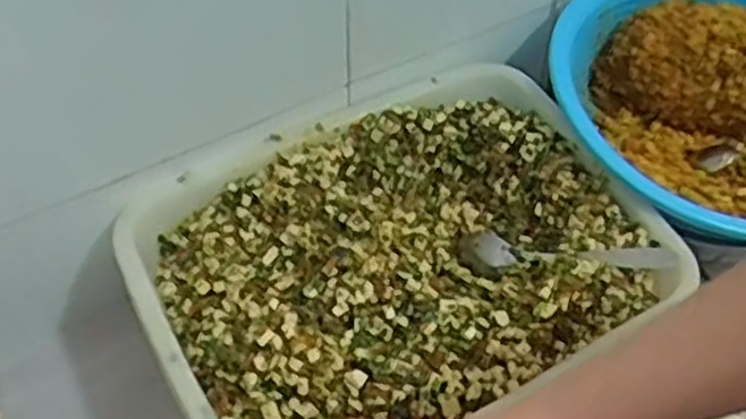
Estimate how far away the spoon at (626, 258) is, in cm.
65.8
